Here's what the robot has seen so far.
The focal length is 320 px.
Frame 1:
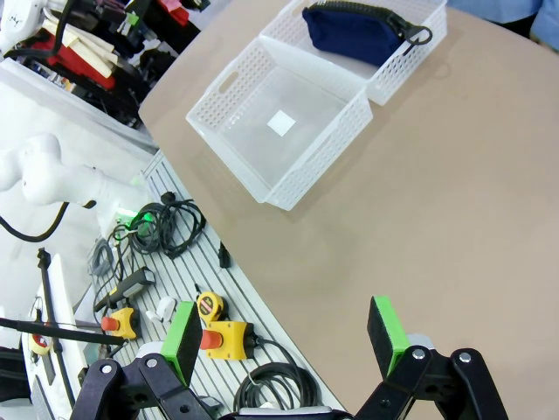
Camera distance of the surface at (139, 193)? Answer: about 89.8 centimeters
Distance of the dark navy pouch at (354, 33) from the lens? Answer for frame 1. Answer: about 44.6 centimeters
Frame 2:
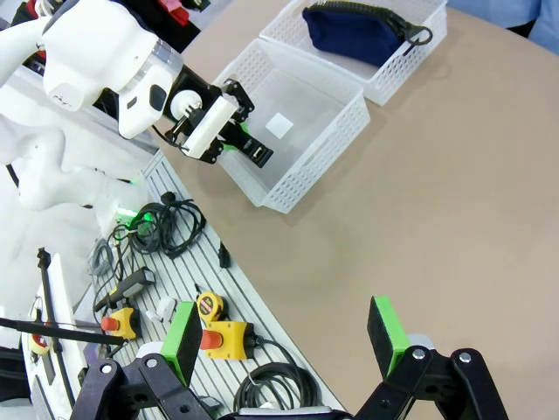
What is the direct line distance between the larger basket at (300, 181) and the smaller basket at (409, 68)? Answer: about 24.6 centimeters
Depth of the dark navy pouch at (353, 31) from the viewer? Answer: about 44.3 centimeters
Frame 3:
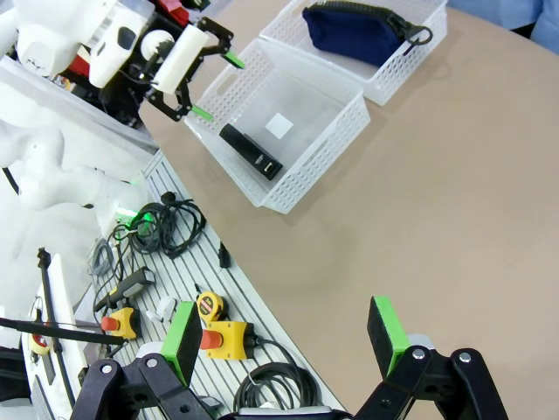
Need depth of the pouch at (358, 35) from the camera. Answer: about 44.0 centimeters
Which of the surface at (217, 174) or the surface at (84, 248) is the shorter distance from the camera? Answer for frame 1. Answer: the surface at (217, 174)
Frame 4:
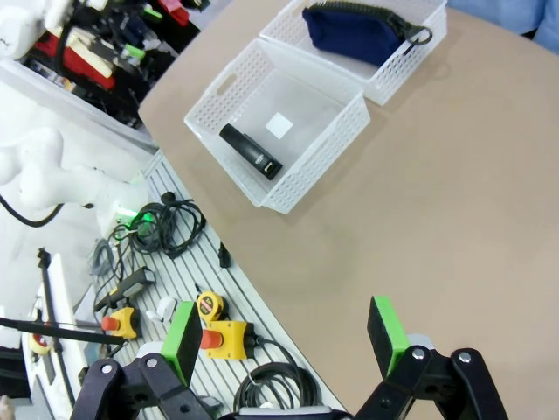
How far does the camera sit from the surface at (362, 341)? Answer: about 36.4 centimeters
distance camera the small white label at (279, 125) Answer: about 54.0 centimeters
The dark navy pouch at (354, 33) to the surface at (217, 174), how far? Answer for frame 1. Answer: about 35.0 centimeters
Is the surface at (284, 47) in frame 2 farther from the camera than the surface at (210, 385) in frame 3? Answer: no
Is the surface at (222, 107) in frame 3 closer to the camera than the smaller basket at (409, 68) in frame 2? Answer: no
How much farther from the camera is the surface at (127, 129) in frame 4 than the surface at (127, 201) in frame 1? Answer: 119.2 centimeters
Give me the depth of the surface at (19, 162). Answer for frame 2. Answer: about 60.3 centimeters
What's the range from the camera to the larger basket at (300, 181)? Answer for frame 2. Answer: about 43.8 centimeters
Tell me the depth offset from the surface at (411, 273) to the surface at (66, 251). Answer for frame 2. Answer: about 144.6 centimeters
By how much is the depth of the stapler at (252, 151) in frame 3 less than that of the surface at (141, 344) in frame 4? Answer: 23.1 centimeters
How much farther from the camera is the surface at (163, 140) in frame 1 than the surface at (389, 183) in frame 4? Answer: 32.7 centimeters
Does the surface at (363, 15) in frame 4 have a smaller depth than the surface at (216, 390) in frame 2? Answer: yes
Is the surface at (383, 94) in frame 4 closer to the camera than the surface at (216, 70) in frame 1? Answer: yes
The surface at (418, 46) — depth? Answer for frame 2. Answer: about 38.8 centimeters
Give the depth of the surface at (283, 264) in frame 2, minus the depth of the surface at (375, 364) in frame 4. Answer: 11.1 centimeters
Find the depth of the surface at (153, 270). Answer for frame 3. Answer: about 81.6 centimeters
